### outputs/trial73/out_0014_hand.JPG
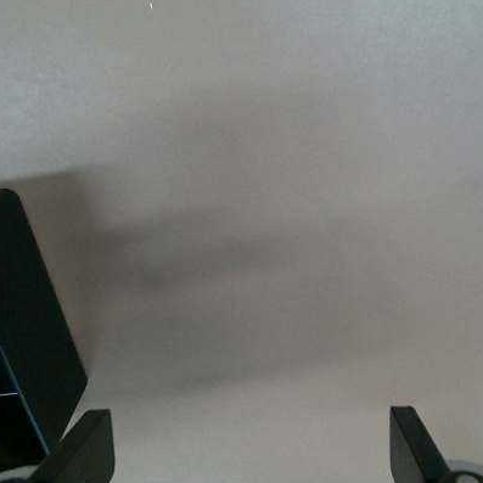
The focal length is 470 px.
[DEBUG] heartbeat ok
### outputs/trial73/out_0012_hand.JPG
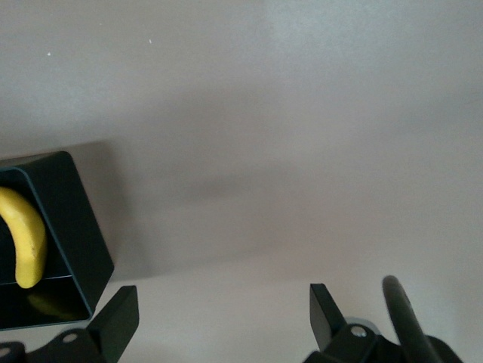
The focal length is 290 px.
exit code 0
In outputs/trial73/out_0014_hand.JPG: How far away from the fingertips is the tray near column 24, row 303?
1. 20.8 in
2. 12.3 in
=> 2
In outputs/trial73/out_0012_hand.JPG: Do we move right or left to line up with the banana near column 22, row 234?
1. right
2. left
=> 2
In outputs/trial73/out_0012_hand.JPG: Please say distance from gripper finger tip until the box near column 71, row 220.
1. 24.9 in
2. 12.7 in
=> 2
